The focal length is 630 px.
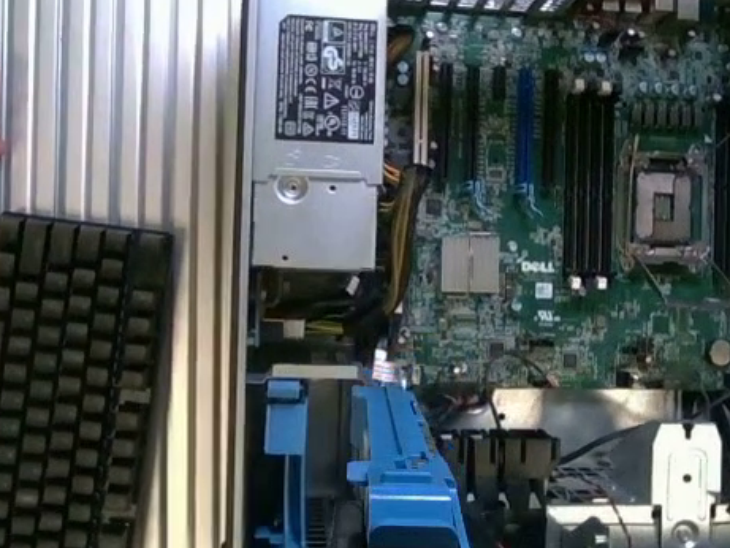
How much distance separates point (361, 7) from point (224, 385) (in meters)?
0.293

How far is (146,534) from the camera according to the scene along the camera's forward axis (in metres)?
0.469

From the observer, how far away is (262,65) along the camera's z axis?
31.5cm

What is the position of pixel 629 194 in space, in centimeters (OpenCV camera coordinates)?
(20.6, -6.2, 48.7)

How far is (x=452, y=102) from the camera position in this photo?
475 millimetres

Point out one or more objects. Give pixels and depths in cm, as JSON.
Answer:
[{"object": "blue carrier", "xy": [399, 485], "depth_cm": 11.8}, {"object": "black keyboard", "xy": [59, 415], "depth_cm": 43.3}]

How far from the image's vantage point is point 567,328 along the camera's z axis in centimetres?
48.3

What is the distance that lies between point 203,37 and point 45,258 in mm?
206

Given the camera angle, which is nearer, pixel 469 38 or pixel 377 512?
pixel 377 512

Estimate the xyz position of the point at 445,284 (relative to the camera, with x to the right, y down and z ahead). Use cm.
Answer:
(6.0, 0.8, 46.5)

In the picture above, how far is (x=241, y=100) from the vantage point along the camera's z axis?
313 mm

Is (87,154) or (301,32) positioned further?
(87,154)

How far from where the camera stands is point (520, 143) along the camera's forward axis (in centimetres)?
47.1

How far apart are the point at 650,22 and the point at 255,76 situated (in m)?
0.341

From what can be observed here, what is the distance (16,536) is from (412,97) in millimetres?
426

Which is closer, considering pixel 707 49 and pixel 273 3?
pixel 273 3

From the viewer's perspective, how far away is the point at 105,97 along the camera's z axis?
474 mm

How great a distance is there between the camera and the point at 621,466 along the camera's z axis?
17.28 inches
